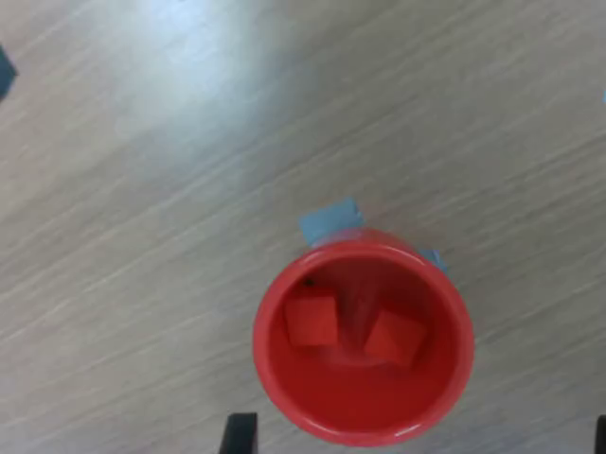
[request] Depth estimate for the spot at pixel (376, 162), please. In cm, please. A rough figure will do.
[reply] 31 cm
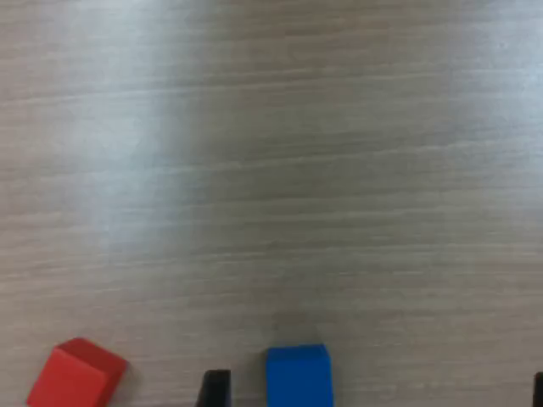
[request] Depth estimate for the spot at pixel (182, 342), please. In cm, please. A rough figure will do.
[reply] 23 cm
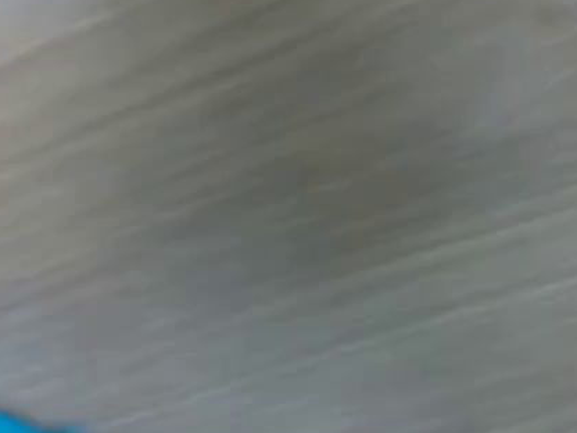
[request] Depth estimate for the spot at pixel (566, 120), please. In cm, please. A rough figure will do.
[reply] 24 cm
